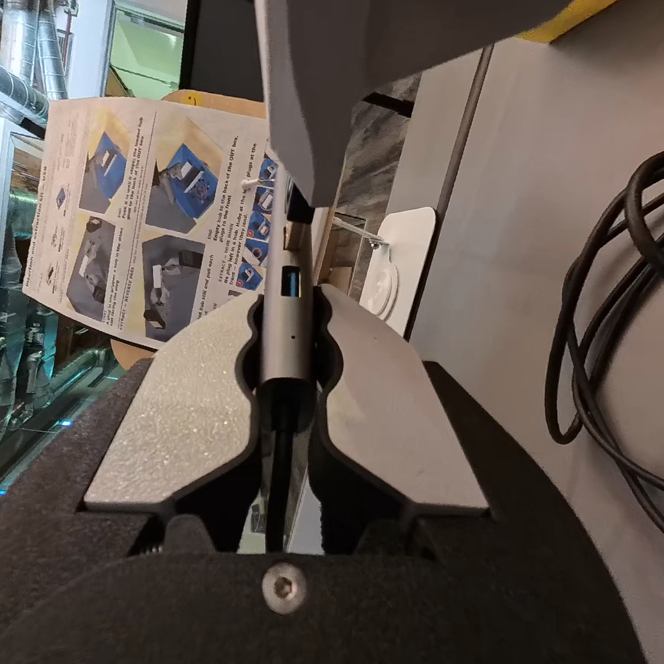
Depth comparison of the spot at [131, 63] and the spot at [29, 175]: the farther is the spot at [131, 63].
The vector from the spot at [445, 307] to the spot at [131, 63] has a length of 558 cm.
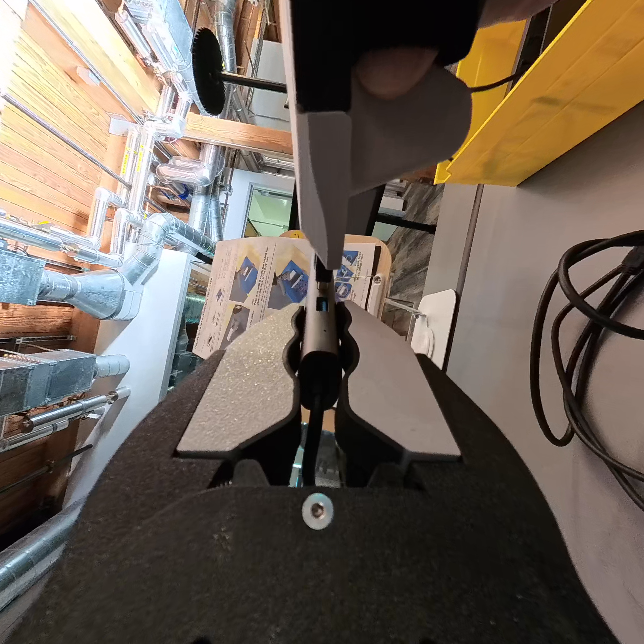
Depth comparison of the spot at [194, 276] and the spot at [192, 310]: the farther is the spot at [192, 310].
The vector from the spot at [588, 548] to the spot at [75, 155] has a length of 377 cm.
